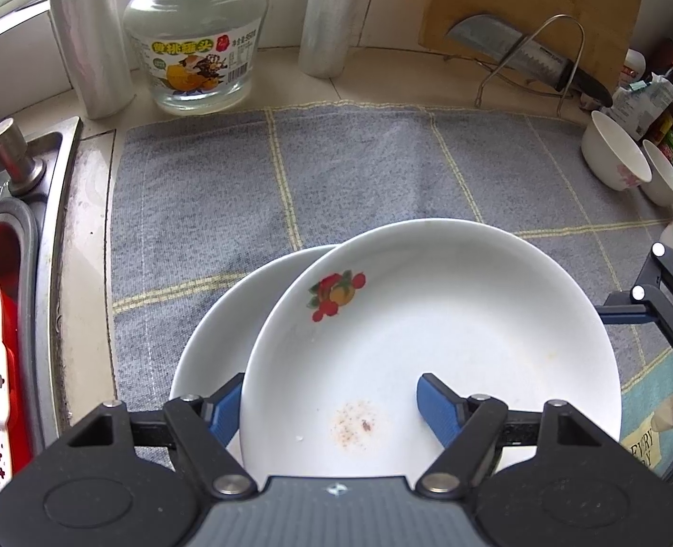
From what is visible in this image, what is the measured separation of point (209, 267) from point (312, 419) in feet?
0.37

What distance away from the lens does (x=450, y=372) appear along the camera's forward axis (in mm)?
155

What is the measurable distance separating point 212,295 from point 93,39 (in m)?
0.23

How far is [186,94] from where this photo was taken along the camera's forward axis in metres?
0.24

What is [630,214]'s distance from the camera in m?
0.33

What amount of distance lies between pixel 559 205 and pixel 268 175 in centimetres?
27.2

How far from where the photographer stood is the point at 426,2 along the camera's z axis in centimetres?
25.0

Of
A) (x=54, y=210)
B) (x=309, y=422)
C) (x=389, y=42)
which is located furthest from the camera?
(x=389, y=42)

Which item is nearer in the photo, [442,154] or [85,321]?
[85,321]

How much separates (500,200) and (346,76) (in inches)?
7.53

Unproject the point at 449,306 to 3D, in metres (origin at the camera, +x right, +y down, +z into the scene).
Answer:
(0.055, 0.015, 0.165)

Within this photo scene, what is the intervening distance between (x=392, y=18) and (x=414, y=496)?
43.2 cm

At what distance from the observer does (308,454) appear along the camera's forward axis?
13.3cm

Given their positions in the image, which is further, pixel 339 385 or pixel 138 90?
pixel 138 90

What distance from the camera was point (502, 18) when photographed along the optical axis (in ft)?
0.85

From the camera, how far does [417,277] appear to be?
16.3 centimetres

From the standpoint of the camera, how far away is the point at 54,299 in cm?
17.4

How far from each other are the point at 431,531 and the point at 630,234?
44.3 centimetres

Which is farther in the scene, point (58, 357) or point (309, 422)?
point (58, 357)

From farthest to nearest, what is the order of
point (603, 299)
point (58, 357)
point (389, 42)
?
point (389, 42) → point (603, 299) → point (58, 357)

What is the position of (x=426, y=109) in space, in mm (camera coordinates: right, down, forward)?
(87, -161, 312)

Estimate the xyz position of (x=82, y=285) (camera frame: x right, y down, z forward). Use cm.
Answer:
(-16.4, 0.5, 18.6)

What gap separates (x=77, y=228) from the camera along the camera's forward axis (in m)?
0.20
